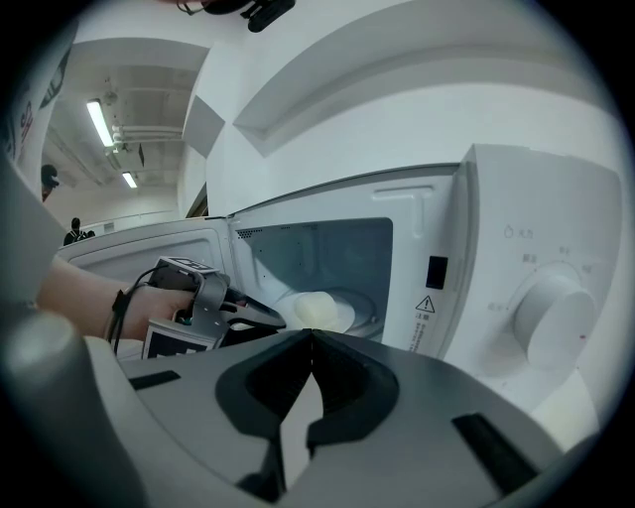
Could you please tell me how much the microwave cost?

I'm sorry, but I can't tell the microwave's price from this photo.

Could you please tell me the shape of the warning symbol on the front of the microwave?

The warning symbol is a triangle.

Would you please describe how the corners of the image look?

The corners are dark, with a rounded black vignette around the view.

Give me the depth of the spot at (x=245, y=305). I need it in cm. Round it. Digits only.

18

